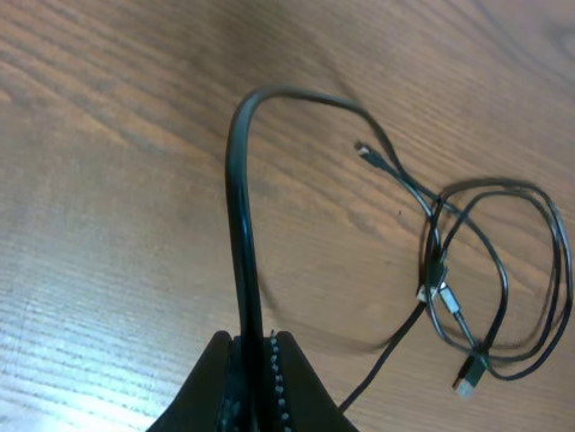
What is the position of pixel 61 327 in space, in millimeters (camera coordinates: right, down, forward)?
(-142, 70, 231)

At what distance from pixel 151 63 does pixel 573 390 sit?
476 mm

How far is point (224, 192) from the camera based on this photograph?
271 mm

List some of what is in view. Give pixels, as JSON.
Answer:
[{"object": "black cable", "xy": [237, 193]}]

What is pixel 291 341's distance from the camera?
0.285 feet

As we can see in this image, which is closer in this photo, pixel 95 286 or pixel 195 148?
pixel 95 286

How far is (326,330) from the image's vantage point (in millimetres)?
299

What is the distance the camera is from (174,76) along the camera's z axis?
0.853 feet

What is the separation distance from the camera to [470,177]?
354 mm

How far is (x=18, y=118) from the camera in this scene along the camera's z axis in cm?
22.4

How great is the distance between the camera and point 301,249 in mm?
293

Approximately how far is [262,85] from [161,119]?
7.8 cm

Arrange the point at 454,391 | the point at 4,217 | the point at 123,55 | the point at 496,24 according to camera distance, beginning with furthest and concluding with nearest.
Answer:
1. the point at 496,24
2. the point at 454,391
3. the point at 123,55
4. the point at 4,217

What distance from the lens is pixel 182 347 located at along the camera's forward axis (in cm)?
25.9

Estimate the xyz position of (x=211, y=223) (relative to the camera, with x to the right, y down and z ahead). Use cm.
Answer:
(-5.3, 0.5, 26.8)

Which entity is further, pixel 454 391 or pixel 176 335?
pixel 454 391

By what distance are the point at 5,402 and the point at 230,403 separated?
233mm

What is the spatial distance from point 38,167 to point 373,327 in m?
0.265
